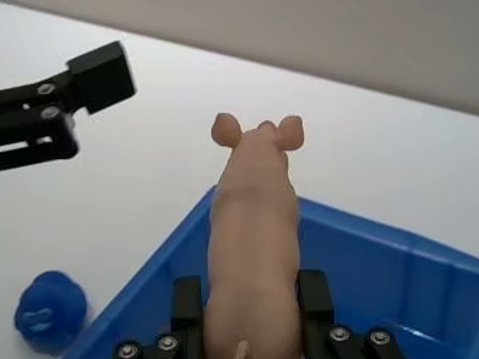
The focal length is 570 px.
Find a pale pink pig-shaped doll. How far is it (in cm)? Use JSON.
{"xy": [253, 351], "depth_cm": 15.4}
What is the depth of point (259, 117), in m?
0.536
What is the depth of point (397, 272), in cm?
32.0
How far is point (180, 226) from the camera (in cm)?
34.1
